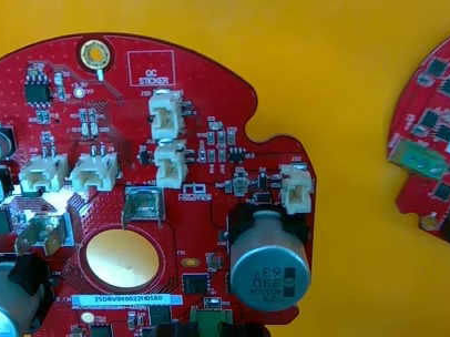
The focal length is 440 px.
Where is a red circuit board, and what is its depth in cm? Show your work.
Position in the image: (432, 125)
Endpoints: (438, 47), (438, 236)
Apparent size = 236 − 47 = 189 px
Real size ≈ 7.2 cm
Distance = focal length × real size / apparent size = 440 × 7.2 / 189 = 16.8 cm
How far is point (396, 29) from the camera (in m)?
0.159
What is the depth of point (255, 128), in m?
0.172
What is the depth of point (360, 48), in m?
0.162
